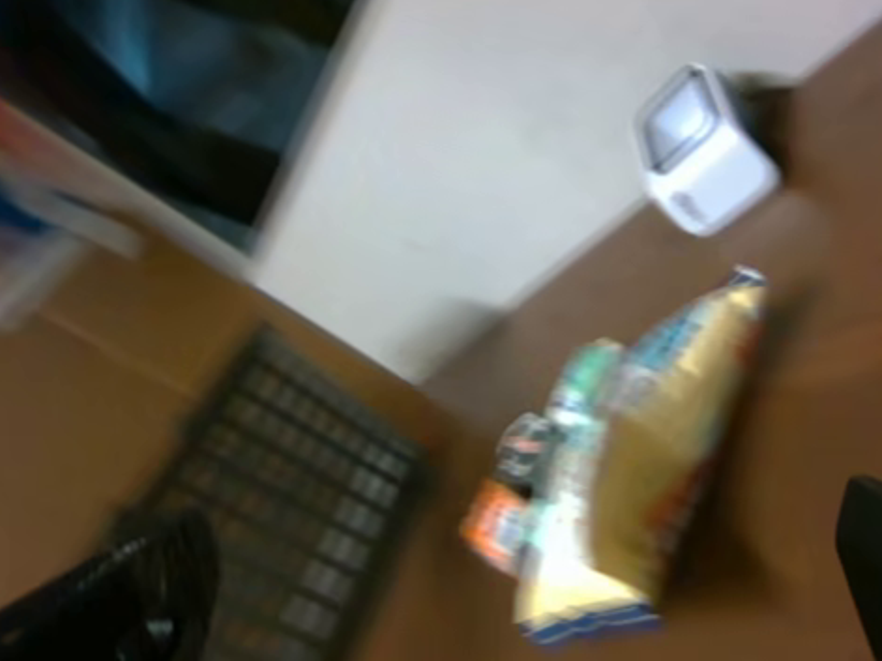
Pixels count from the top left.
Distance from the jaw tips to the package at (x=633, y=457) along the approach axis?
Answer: Approx. 6.9 inches.
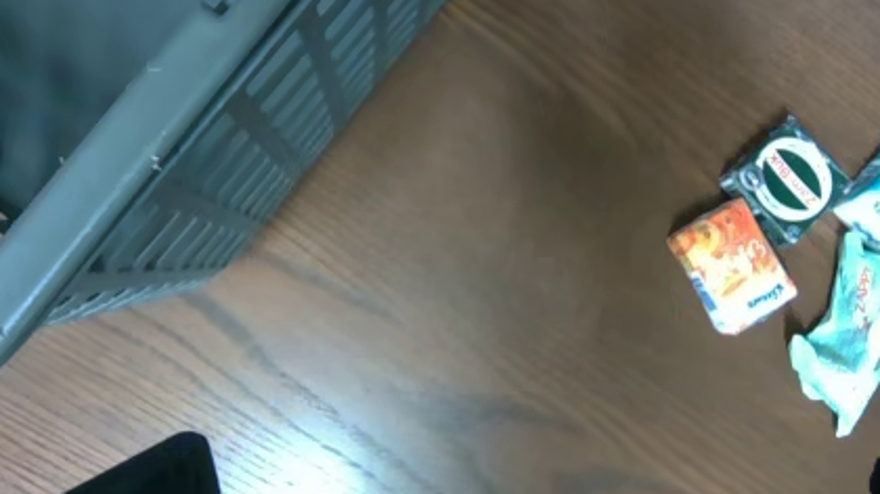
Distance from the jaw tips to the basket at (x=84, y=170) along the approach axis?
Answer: Approx. 2.6 inches.
